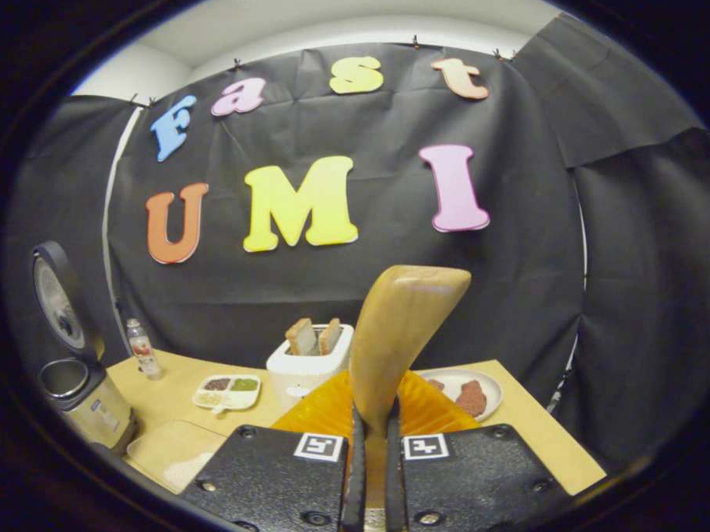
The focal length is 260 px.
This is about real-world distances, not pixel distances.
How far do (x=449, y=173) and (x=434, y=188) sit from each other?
0.245ft

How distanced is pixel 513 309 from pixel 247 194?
92.5 centimetres

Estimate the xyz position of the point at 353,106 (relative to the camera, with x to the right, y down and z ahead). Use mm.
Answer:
(-15, -618, 697)

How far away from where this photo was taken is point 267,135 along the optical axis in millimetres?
718

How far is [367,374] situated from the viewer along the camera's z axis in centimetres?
8.9

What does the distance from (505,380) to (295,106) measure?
1125 mm

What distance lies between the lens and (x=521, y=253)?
0.628 metres

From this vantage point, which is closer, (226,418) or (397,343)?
(397,343)

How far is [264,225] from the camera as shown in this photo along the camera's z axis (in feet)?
2.378

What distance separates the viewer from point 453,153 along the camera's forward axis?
64.8 cm

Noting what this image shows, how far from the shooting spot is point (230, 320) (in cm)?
71.6

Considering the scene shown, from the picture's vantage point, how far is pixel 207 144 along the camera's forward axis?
27.20 inches

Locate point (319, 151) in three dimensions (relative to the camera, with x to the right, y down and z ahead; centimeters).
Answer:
(-11.8, -41.6, 72.1)

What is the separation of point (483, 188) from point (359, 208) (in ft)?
1.234

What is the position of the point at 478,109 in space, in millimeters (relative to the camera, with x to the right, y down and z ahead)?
(418, -629, 633)

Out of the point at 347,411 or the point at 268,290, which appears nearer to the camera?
the point at 347,411

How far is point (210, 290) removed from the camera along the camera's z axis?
0.713 m

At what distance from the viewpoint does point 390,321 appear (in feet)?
0.269

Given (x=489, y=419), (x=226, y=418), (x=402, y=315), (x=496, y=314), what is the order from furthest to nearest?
(x=496, y=314) > (x=226, y=418) > (x=489, y=419) > (x=402, y=315)

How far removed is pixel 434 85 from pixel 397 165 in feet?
1.449

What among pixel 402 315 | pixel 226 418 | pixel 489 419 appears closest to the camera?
pixel 402 315

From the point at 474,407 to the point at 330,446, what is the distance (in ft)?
1.366

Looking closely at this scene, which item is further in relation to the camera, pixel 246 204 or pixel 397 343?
pixel 246 204
